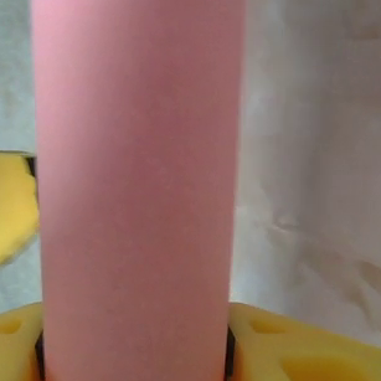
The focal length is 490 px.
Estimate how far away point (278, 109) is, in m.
0.165
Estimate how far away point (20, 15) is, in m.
0.366
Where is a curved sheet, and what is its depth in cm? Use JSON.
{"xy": [134, 86], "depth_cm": 5.2}
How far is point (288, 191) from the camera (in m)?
0.165
